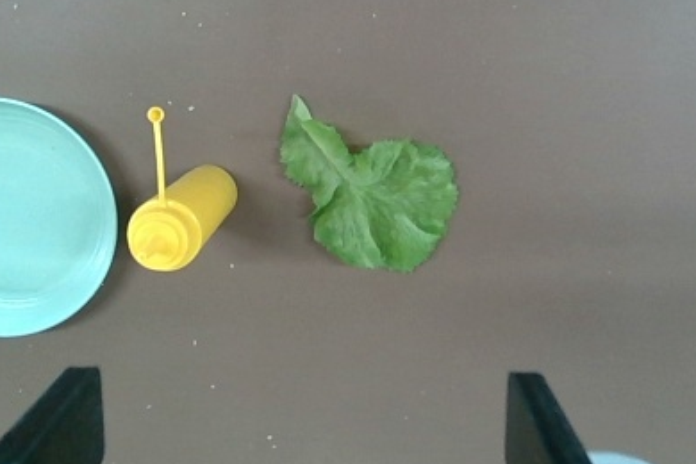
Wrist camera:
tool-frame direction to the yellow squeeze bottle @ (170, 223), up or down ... down
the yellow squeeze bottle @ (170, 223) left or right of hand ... left
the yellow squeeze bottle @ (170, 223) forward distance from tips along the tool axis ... 264 millimetres
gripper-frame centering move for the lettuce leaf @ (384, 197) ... 38 millimetres to the right and 37 millimetres down
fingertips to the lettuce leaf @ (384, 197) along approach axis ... 403 millimetres
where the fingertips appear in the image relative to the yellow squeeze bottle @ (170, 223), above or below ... below
